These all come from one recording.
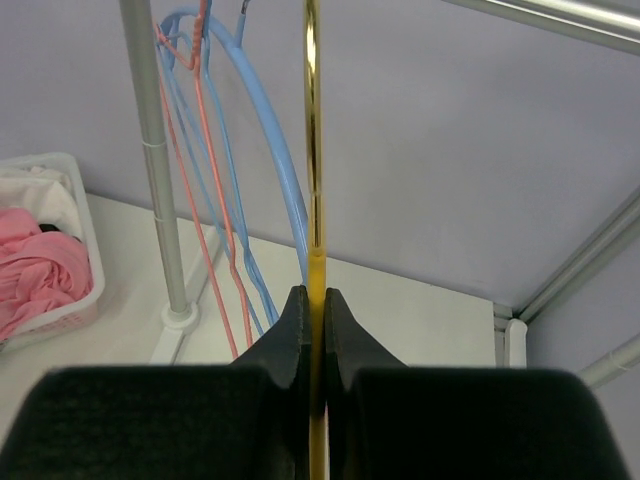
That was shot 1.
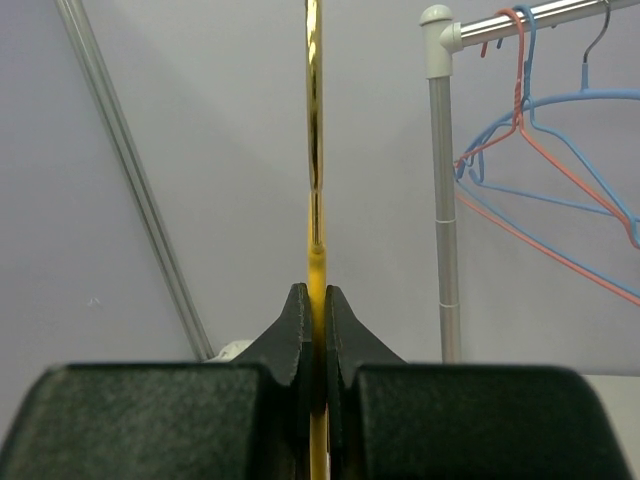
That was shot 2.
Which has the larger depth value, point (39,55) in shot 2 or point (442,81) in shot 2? Point (39,55) in shot 2.
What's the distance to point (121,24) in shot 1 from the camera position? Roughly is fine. 0.50 metres.
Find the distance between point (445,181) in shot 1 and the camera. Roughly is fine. 0.57 metres.
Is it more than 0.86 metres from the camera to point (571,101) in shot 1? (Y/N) N.
